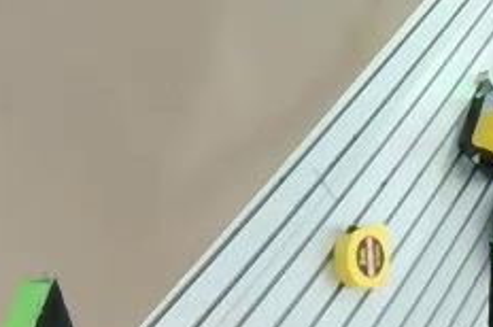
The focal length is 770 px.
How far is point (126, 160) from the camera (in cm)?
43.7
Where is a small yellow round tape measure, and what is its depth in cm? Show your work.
Pixel: (364, 257)
Edge pixels: (361, 226), (361, 289)
Span in the image = 289 - 226 = 63 px
Real span ≈ 6.0 cm
Depth = focal length × real span / span in the image = 770 × 6.0 / 63 = 73.3 cm
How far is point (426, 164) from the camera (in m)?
0.829
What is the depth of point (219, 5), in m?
0.507
